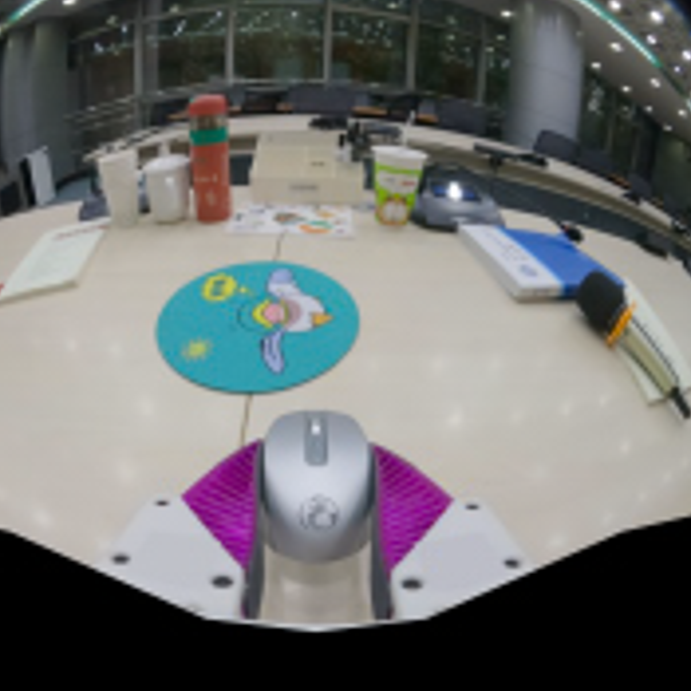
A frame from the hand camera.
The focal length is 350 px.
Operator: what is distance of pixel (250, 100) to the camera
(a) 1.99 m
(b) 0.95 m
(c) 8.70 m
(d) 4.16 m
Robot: (a)
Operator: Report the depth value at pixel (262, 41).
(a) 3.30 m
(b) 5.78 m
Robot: (a)
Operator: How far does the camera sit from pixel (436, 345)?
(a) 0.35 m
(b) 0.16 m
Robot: (a)
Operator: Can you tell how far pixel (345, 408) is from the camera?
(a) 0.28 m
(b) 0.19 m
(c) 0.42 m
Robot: (a)
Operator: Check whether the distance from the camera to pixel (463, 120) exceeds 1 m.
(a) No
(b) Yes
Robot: (b)
